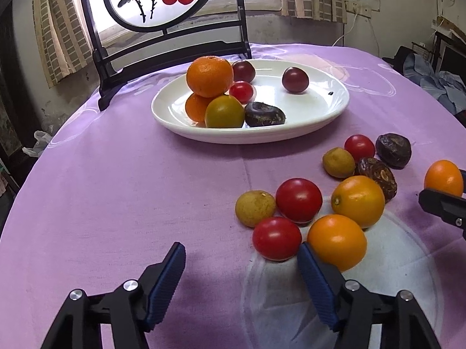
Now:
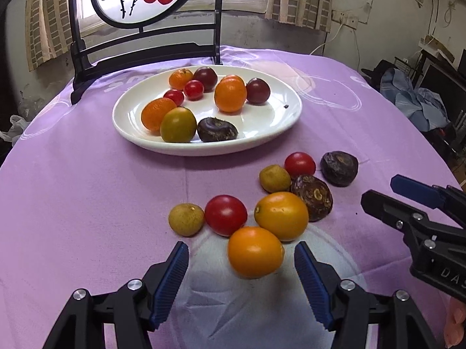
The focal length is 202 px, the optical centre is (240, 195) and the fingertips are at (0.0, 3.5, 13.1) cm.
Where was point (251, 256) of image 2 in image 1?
[336, 246]
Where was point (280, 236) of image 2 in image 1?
[360, 223]
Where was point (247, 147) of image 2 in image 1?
[304, 132]
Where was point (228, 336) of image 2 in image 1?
[311, 337]
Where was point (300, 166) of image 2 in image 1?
[361, 148]
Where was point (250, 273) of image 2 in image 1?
[337, 265]
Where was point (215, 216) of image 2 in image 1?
[290, 201]
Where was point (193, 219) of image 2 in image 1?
[266, 206]
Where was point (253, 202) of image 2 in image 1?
[324, 187]
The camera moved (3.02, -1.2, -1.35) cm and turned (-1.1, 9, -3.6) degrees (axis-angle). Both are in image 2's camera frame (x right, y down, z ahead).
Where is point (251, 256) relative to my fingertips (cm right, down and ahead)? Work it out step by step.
Match in image 1: (336, 246)
Lens distortion: too large to triangulate
Estimated depth ≈ 12.1 cm
Right of the camera ≈ 0.7 cm
Down from the camera ≈ 3.8 cm
Offset = (right, down, depth) − fingertips = (0.7, 3.8, 12.1) − (0.0, 3.5, 13.1) = (0.7, 0.3, -1.0) cm
Between the fingers? yes
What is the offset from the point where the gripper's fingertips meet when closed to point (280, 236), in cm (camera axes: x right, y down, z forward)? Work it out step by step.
Match in image 1: (360, 223)
Lens distortion: too large to triangulate
Estimated depth ≈ 13.9 cm
Right of the camera = (x − centre x) × depth ÷ focal length = (280 − 240) × 13.9 ÷ 202 = 2.8 cm
Down from the camera = (y − centre y) × depth ÷ focal length = (236 − 195) × 13.9 ÷ 202 = 2.8 cm
Offset = (right, down, depth) − fingertips = (2.8, 2.8, 13.9) − (0.0, 3.5, 13.1) = (2.8, -0.7, 0.8) cm
Between the fingers? maybe
